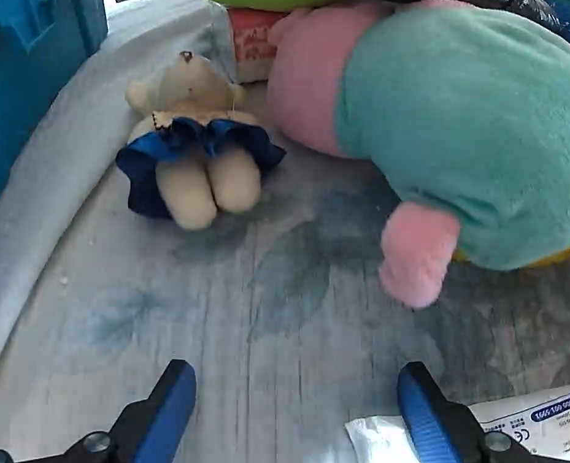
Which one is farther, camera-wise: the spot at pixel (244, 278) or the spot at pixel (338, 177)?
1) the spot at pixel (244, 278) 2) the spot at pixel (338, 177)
2
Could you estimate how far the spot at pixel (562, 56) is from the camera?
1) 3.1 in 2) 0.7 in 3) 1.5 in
1
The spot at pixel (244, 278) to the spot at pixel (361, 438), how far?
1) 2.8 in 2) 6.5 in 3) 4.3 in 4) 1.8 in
1
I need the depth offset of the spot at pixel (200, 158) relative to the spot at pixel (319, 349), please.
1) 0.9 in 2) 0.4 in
1
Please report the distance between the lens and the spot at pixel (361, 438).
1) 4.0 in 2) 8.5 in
1
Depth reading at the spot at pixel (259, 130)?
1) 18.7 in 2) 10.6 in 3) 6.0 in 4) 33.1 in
3
